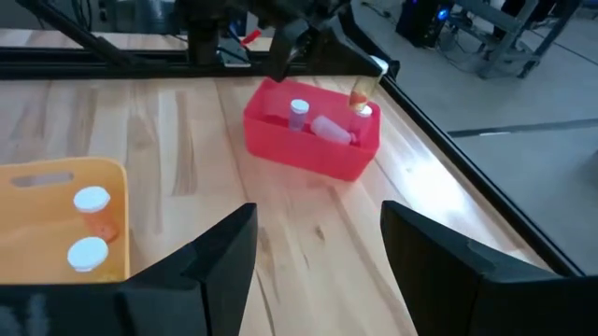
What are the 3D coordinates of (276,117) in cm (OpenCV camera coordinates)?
(-3.5, -7.8, 49.3)

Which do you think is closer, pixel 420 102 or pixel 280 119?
pixel 280 119

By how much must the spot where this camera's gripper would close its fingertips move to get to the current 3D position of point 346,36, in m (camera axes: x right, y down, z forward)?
(0.040, -0.152, 0.206)

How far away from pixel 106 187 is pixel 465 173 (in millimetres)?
493

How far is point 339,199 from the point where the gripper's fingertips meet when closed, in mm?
303

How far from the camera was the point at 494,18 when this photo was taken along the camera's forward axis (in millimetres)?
2801

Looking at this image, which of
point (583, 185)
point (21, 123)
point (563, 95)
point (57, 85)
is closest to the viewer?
point (21, 123)

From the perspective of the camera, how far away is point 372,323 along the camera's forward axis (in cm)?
29.8

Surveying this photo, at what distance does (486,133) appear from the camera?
222.3 cm

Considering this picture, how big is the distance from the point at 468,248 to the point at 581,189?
254.5 cm

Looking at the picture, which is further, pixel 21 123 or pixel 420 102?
pixel 420 102

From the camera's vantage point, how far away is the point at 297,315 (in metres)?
0.291

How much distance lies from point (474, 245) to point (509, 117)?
9.646 feet

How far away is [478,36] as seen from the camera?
3.089 m

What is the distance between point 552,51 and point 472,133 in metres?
2.710

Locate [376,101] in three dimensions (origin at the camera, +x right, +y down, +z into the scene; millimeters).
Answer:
(158, -129, 615)

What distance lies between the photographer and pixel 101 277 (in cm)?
28.2

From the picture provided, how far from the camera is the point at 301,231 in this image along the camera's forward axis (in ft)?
1.186

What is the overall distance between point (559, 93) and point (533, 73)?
39.2 cm

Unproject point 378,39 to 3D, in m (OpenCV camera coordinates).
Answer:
(0.861, -1.336, 3.229)

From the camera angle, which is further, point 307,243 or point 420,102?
point 420,102

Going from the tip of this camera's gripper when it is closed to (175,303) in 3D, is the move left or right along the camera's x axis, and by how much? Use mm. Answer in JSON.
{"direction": "left", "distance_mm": 30}

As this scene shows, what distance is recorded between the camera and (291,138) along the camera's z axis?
1.316 feet

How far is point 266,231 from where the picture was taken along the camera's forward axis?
0.352 metres

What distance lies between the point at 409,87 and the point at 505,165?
0.974 metres

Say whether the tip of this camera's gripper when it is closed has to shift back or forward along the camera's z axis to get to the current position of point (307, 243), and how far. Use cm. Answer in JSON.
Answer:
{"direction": "forward", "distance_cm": 24.2}

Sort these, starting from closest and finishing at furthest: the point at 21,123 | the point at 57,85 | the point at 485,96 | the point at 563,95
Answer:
the point at 21,123 → the point at 57,85 → the point at 485,96 → the point at 563,95
